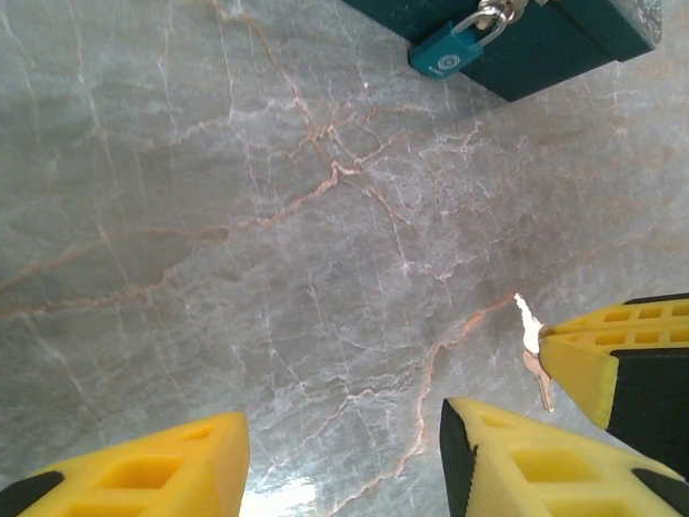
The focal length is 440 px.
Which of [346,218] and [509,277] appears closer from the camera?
[346,218]

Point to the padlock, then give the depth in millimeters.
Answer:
[455,50], 197 millimeters

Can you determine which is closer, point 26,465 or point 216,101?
point 26,465

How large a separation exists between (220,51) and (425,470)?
18.7cm

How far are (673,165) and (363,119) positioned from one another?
0.429 m

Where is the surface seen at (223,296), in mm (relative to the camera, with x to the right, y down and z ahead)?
(-39, 12, 142)

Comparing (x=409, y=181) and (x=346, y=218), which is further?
(x=409, y=181)

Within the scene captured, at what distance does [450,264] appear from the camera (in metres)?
0.215

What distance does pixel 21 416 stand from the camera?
0.107 metres

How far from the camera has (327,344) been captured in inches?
6.52

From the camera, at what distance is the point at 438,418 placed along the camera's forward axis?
0.656ft

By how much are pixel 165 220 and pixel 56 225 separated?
0.094 ft

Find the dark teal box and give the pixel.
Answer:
[543, 41]

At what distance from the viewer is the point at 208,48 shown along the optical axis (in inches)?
5.76

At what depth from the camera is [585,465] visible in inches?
2.62

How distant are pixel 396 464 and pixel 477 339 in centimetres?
7.6

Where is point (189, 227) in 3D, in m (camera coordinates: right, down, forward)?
(-0.049, -0.010, 0.137)

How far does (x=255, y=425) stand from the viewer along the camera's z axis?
0.475 ft

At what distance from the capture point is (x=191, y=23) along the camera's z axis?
5.65 inches
